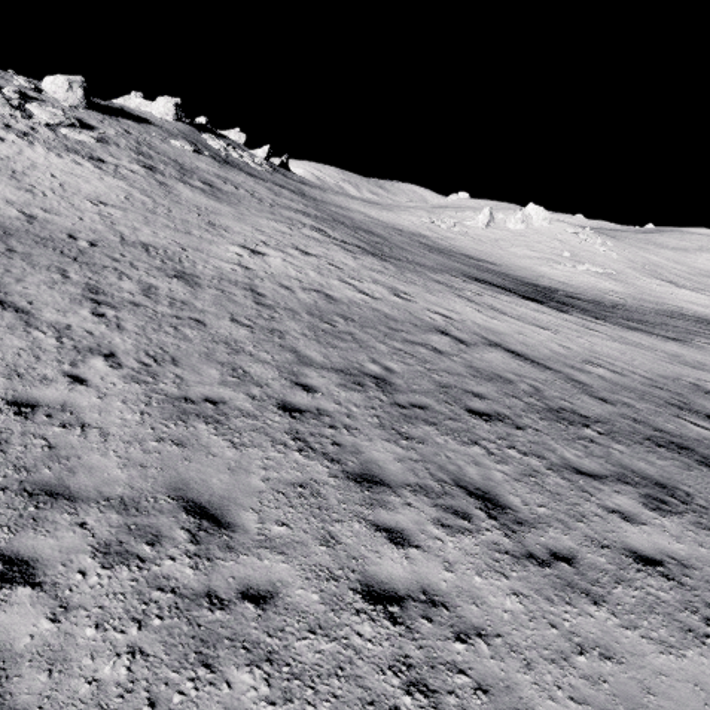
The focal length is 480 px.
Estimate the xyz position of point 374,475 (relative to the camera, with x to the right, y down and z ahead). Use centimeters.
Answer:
(28, 184, 713)

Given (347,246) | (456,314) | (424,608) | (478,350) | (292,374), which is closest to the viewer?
(424,608)

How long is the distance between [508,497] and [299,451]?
10.8 feet

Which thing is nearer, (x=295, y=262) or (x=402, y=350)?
(x=402, y=350)

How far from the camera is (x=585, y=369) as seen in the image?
1534 centimetres

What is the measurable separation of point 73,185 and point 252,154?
47.7 metres

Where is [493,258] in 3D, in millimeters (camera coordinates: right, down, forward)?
(13335, -9283, 47875)

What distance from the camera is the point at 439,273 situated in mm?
27142

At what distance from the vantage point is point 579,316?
1015 inches

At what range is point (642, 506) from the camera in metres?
8.04

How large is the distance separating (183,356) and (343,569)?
5.94 m

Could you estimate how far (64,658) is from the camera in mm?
3621

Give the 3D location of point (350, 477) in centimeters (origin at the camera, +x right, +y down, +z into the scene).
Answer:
(-8, 182, 695)

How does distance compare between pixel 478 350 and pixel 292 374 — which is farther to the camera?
pixel 478 350

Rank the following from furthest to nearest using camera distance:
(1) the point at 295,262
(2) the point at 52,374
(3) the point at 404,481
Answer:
(1) the point at 295,262, (2) the point at 52,374, (3) the point at 404,481

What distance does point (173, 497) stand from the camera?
18.6 ft

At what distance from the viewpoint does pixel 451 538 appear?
243 inches

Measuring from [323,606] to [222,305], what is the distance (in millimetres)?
9773

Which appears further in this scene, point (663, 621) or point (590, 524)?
point (590, 524)

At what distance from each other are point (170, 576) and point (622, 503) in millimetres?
7152

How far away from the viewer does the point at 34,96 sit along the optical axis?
34.7m

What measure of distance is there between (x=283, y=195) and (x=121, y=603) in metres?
40.1

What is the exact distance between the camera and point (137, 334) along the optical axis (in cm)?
1001
